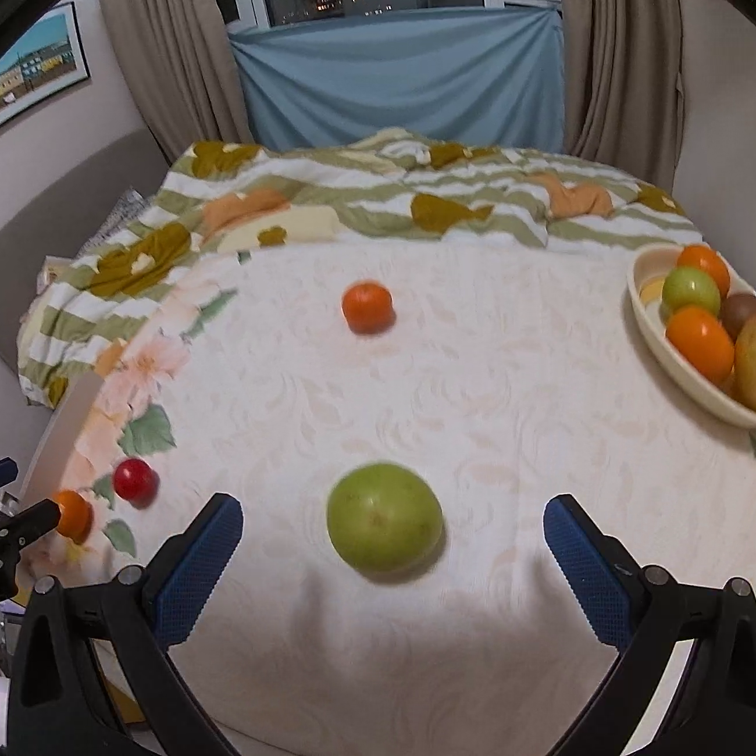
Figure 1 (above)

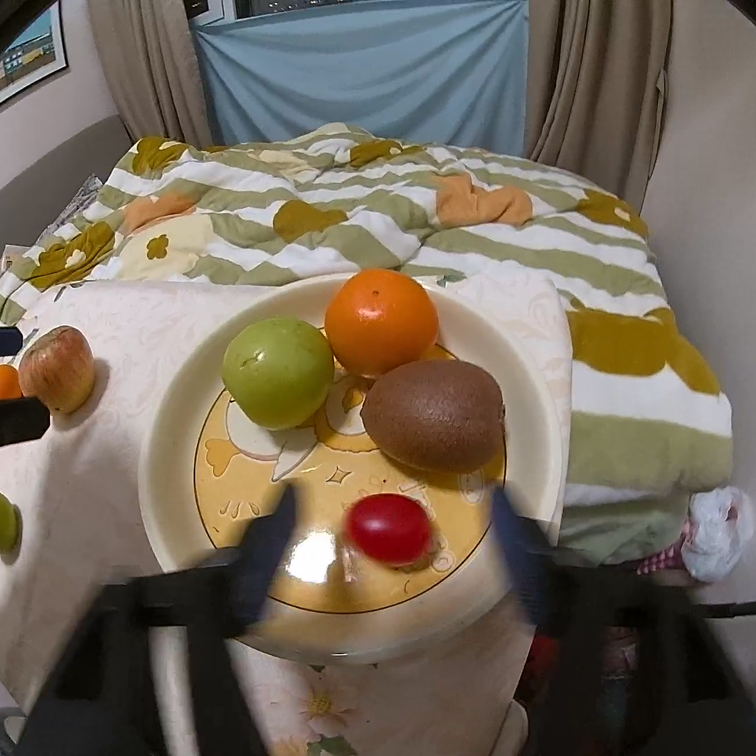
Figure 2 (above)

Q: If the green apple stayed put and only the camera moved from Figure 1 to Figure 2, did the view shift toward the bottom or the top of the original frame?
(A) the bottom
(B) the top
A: (A)
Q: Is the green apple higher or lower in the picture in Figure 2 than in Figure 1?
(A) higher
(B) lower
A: (A)
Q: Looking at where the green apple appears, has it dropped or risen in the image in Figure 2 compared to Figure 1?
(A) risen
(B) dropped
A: (A)
